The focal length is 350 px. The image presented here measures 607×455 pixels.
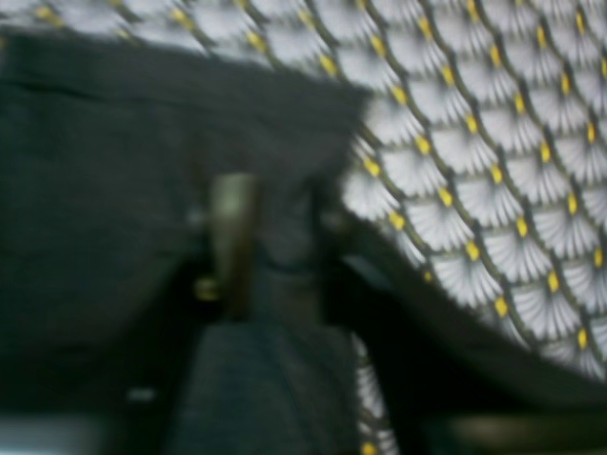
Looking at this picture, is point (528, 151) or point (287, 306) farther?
point (528, 151)

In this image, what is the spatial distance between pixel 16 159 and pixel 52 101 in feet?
0.098

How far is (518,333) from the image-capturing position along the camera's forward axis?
160 millimetres

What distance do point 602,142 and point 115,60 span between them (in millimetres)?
232

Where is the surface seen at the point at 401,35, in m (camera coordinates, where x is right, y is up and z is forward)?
(0.047, 0.092, 0.170)

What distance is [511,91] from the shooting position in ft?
0.571

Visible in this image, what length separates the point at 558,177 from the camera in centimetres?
17.1

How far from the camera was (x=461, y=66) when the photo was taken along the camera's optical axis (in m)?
0.172

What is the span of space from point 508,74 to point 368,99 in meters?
0.072

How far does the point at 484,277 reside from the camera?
0.529ft

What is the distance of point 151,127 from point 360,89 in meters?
0.097

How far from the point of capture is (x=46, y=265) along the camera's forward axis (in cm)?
12.8

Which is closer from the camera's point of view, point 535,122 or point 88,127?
point 88,127

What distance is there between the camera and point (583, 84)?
17.9 cm

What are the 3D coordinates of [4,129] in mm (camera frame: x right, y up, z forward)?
(-130, 43, 140)

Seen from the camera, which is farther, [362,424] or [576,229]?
[576,229]

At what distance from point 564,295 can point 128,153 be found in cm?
20.5

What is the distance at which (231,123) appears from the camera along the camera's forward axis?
0.154 meters

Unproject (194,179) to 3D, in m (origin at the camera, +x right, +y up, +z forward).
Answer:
(-0.046, 0.020, 0.144)

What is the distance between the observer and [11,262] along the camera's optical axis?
0.127 metres

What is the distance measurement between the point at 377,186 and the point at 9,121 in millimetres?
165
